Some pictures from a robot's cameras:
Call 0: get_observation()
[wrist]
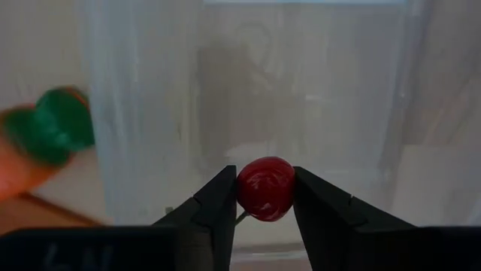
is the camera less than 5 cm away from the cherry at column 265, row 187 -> no
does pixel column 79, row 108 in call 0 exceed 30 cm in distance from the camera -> no
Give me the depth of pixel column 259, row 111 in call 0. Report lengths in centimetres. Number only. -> 14.7
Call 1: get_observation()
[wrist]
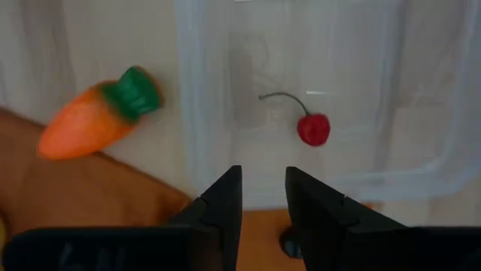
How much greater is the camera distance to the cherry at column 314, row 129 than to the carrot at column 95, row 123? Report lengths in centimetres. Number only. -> 2.5
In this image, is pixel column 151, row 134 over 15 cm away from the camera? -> yes
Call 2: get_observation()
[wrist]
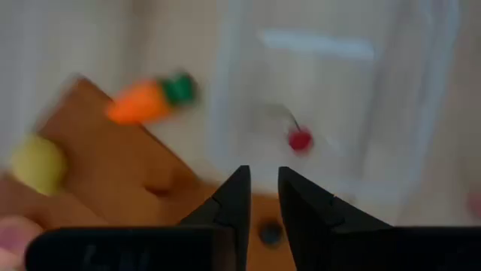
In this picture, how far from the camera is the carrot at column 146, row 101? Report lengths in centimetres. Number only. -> 22.9
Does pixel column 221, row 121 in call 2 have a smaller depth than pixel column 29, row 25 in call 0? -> no
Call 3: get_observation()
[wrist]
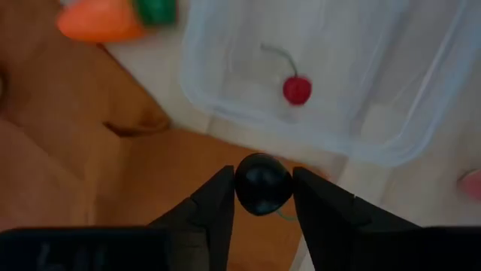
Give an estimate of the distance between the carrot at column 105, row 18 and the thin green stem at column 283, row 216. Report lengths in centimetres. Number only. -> 22.8
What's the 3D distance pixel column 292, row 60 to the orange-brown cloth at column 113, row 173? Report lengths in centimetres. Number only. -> 18.1
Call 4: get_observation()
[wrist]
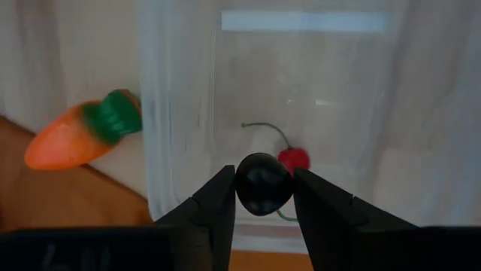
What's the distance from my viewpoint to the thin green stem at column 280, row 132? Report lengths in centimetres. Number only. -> 18.8
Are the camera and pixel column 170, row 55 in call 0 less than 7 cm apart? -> no
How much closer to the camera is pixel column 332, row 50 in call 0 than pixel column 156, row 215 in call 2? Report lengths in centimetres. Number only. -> 12.4
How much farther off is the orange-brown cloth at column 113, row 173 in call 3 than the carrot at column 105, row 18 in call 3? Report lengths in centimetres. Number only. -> 2.7
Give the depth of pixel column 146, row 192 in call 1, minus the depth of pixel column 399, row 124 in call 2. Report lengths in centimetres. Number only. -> -5.7
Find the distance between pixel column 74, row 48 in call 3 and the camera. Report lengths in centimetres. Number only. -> 20.8
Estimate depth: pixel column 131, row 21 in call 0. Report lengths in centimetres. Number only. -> 12.9
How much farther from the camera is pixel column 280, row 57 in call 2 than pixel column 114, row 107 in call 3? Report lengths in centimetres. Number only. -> 3.7
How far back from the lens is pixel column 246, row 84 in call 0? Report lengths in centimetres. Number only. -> 14.2
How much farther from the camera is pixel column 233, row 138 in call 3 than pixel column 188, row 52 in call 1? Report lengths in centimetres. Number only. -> 5.3
